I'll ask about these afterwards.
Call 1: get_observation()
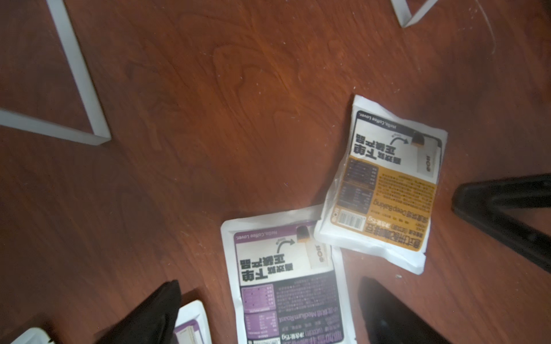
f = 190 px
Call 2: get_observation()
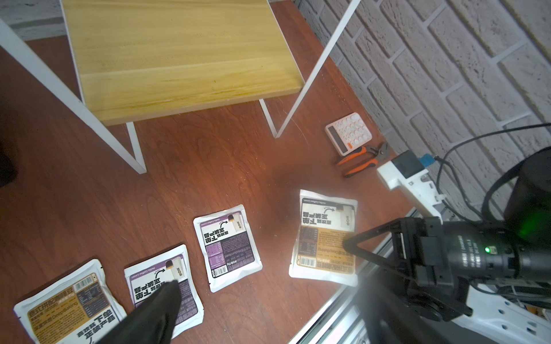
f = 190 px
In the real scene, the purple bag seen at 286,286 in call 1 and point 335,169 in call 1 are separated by 10.4 cm, point to point.
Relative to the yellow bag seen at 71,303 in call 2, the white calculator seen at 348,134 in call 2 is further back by 23.9 cm.
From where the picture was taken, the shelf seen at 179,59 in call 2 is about 25.9 cm away.
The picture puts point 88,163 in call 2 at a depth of 33.7 cm.
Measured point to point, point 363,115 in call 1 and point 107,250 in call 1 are 24.7 cm apart.
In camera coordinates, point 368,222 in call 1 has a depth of 16.5 cm.
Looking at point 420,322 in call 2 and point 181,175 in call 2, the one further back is point 181,175 in call 2.
